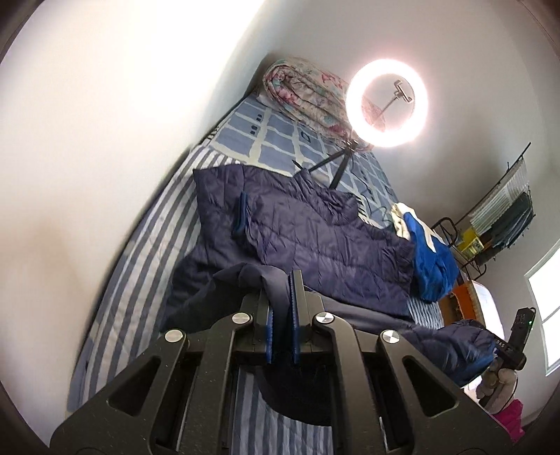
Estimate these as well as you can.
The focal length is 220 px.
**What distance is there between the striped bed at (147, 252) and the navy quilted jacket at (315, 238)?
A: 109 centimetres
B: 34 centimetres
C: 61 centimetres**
B

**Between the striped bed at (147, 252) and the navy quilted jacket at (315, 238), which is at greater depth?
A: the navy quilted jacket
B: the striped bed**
A

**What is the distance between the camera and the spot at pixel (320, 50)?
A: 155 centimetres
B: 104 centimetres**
B

